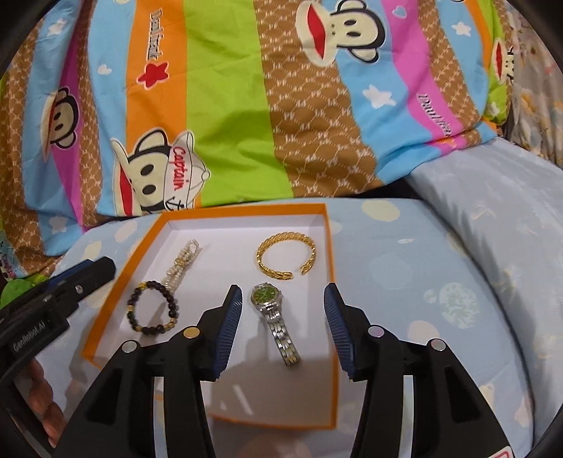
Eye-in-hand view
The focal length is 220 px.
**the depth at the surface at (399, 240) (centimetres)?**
22.0 cm.

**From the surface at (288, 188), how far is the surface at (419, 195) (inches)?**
8.1 in.

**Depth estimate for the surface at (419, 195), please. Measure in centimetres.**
28.0 cm.

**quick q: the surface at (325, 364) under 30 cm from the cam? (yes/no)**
Yes.

